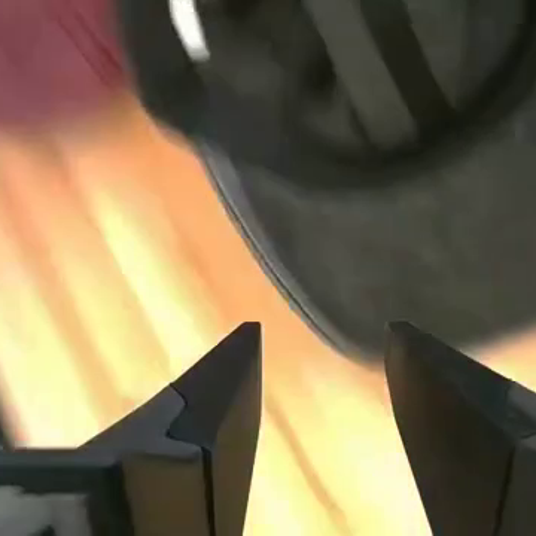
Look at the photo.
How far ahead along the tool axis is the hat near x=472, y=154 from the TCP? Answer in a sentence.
The forward offset of the hat near x=472, y=154 from the gripper's fingertips along the tool axis is 11.3 cm.
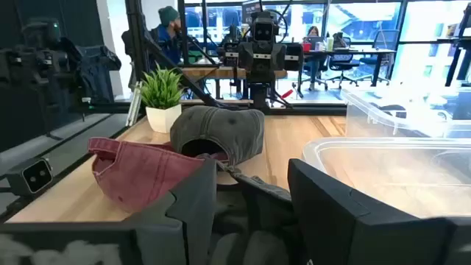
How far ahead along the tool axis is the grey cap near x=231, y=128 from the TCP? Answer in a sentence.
The forward offset of the grey cap near x=231, y=128 from the gripper's fingertips along the tool axis is 25.4 cm.
